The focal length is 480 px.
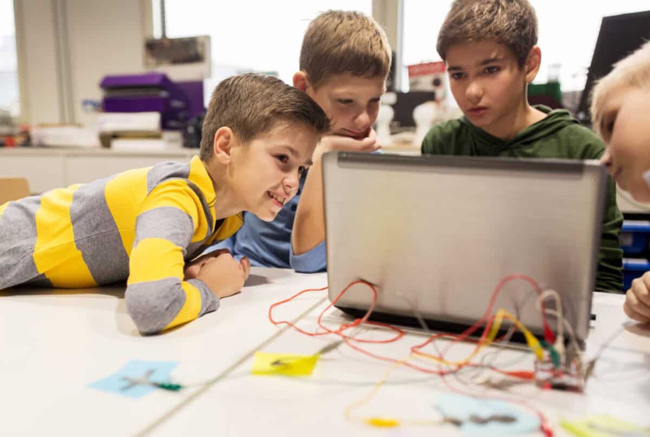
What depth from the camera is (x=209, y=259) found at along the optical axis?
90 cm

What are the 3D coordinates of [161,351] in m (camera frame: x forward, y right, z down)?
(0.58, -0.20, 0.16)

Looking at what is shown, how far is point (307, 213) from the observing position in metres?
1.07

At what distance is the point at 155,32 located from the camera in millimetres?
2855

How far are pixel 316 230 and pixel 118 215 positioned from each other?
40cm

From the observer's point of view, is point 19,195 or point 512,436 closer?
point 512,436

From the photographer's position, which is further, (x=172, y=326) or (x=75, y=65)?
(x=75, y=65)

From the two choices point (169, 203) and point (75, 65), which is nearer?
point (169, 203)

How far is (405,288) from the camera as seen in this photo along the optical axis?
62 cm

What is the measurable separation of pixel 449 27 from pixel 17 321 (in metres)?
1.01

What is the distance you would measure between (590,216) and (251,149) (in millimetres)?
583

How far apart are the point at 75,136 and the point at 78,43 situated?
28.9 inches

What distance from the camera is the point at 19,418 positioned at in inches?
17.1

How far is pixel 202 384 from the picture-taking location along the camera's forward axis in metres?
0.50

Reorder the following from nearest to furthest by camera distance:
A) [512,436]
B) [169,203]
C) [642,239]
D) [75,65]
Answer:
1. [512,436]
2. [169,203]
3. [642,239]
4. [75,65]

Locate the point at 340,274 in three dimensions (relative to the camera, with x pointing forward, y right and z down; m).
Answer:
(0.66, 0.02, 0.08)

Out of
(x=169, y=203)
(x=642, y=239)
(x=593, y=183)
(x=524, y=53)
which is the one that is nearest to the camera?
(x=593, y=183)

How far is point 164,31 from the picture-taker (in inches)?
115

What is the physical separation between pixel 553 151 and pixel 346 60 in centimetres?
55

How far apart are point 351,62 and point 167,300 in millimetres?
702

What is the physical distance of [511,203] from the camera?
52 cm

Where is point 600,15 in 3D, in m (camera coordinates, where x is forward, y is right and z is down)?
(2.06, 1.19, -0.87)

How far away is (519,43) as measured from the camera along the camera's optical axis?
1.08 metres
